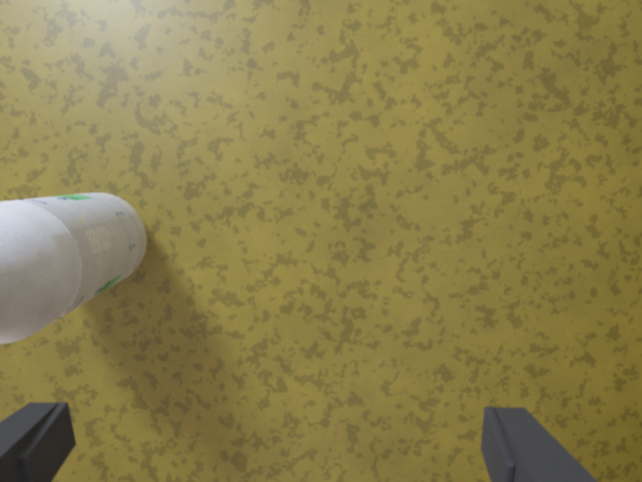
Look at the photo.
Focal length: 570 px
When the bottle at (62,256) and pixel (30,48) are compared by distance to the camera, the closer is the bottle at (62,256).
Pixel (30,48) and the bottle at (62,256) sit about 0.184 m from each other.
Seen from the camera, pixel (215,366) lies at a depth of 0.384 m.
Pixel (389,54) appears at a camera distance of 0.364 m.
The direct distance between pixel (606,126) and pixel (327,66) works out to 0.188 m.
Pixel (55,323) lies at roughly 0.376 m from the camera.
